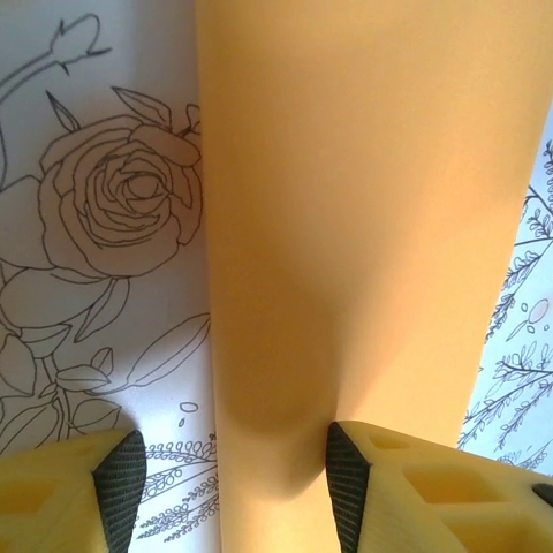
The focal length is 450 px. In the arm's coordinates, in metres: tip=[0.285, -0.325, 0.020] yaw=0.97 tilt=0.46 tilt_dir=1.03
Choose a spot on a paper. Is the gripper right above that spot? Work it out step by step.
Paper: at (30, 304)
Where the gripper would land: (222, 428)
Gap right in the picture ≈ -0.032 m
Gap up in the picture ≈ 0.038 m
Picture right, in the arm's axes = (cos(yaw), sin(yaw)) = (cos(0.97), sin(0.97)) = (0.565, 0.825)
Picture up, in the arm's axes = (-sin(yaw), cos(yaw)) = (-0.825, 0.565)
Move = gap right * picture right + gap up * picture up = -0.032 * (0.565, 0.825) + 0.038 * (-0.825, 0.565) = (-0.049, -0.005) m
New position = tip + move = (0.285, -0.325) + (-0.049, -0.005) = (0.236, -0.330) m
Distance to move = sqrt((-0.049)^2 + (-0.005)^2) = 0.049 m
Lined up (within 0.02 m)? 0.049 >= 0.02, so no
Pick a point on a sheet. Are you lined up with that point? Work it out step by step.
Sheet: at (524, 421)
Where the gripper would land: (222, 428)
Gap right in the picture ≈ 0.130 m
Gap up in the picture ≈ -0.055 m
Picture right, in the arm's axes = (cos(yaw), sin(yaw)) = (cos(0.97), sin(0.97)) = (0.565, 0.825)
Picture up, in the arm's axes = (-sin(yaw), cos(yaw)) = (-0.825, 0.565)
Move = gap right * picture right + gap up * picture up = 0.130 * (0.565, 0.825) + (-0.055) * (-0.825, 0.565) = (0.119, 0.076) m
New position = tip + move = (0.285, -0.325) + (0.119, 0.076) = (0.404, -0.249) m
Distance to move = sqrt(0.119^2 + 0.076^2) = 0.141 m
Lined up (within 0.02 m)? 0.141 >= 0.02, so no
